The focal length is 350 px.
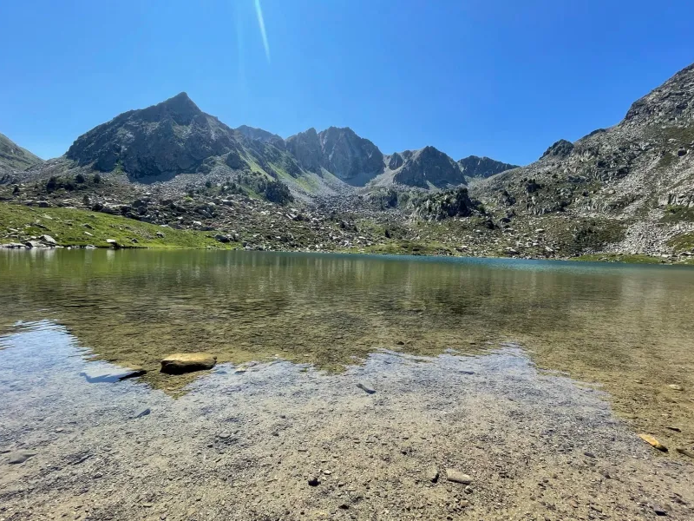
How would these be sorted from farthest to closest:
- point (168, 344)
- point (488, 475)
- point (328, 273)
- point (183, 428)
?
point (328, 273)
point (168, 344)
point (183, 428)
point (488, 475)

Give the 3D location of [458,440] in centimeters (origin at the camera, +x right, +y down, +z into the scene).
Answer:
(296, 478, 913)

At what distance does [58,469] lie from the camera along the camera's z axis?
7.56m

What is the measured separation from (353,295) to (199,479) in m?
30.2

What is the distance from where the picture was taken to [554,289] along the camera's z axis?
48.3 metres

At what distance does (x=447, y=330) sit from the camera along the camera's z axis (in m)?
22.5

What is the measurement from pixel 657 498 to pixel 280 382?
1063 cm

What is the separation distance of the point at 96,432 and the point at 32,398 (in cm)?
400

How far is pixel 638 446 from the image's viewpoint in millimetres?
8858

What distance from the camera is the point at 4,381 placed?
12.4 metres

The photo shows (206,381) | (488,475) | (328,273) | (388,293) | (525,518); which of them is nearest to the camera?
(525,518)

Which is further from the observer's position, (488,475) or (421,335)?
(421,335)

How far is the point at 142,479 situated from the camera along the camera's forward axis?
7.25 metres

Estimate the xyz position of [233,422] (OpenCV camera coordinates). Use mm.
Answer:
(-3169, 4584, 9912)

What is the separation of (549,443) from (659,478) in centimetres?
219

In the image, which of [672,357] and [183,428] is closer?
[183,428]

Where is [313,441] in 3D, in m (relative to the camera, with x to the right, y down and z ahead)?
(-0.84, 4.66, 8.96)

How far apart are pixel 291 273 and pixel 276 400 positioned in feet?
169

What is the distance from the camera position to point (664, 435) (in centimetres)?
953

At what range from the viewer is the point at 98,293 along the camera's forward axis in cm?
3221

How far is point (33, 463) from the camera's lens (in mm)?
7766

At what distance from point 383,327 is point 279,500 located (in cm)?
1646

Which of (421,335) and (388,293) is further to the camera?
(388,293)
